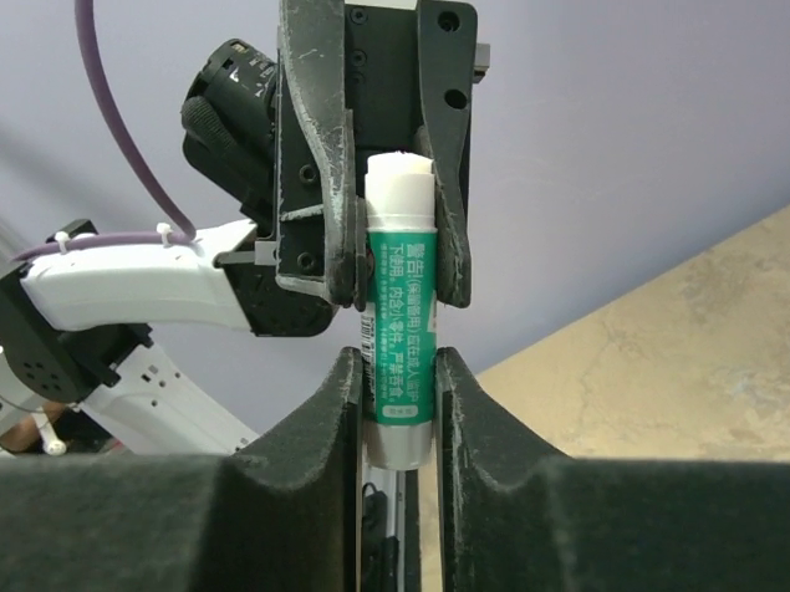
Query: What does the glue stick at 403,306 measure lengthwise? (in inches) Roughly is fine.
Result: Approximately 3 inches
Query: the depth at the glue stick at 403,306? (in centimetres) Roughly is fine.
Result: Approximately 13 centimetres
